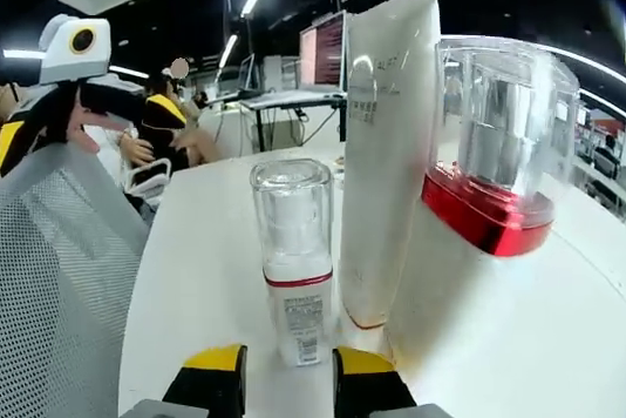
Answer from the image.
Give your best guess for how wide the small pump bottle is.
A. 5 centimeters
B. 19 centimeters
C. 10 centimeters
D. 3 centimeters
D
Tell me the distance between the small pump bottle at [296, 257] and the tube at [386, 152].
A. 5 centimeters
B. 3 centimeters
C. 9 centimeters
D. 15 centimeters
A
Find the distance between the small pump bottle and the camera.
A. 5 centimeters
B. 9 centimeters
B
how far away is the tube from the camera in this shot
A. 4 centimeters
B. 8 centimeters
B
